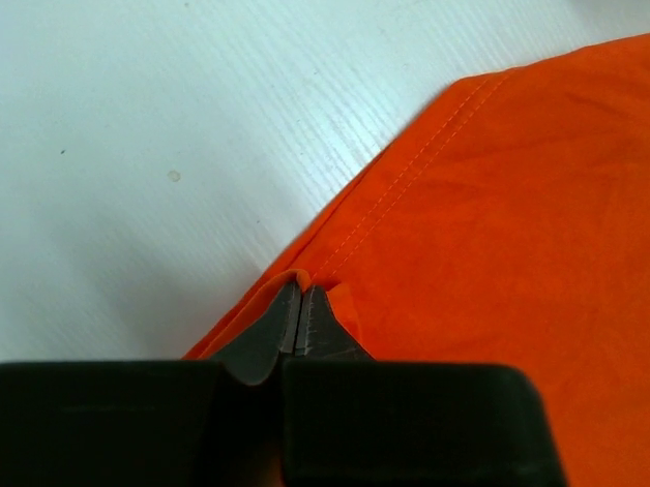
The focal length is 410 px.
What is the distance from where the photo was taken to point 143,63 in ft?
0.546

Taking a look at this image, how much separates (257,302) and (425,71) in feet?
0.427

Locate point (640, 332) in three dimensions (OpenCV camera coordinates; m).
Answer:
(0.169, 0.048, 0.217)

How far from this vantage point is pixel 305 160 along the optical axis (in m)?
0.181

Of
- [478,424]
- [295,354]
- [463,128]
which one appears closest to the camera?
[478,424]

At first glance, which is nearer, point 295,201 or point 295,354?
point 295,354

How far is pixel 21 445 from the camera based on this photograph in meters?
0.030

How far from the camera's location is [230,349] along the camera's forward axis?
86 millimetres

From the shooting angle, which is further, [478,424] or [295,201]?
[295,201]

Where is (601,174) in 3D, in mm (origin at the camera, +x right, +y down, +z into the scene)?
(139, -35, 204)

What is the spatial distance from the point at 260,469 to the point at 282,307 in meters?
0.054

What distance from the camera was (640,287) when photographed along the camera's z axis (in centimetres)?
21.5

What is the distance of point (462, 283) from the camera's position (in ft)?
0.648

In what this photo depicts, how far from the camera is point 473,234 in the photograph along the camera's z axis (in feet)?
0.645

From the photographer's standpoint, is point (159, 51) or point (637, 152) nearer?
point (159, 51)

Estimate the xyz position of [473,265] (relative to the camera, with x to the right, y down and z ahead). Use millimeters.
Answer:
(72, 11, 198)

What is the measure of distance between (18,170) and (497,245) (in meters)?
0.214

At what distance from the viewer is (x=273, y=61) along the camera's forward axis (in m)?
0.175

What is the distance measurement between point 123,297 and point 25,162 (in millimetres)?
67

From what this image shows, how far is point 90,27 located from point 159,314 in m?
0.122

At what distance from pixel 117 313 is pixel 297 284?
8.6 centimetres

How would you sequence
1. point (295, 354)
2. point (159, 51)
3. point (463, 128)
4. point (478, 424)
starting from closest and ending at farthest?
point (478, 424) < point (295, 354) < point (159, 51) < point (463, 128)

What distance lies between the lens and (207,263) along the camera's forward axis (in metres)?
0.177
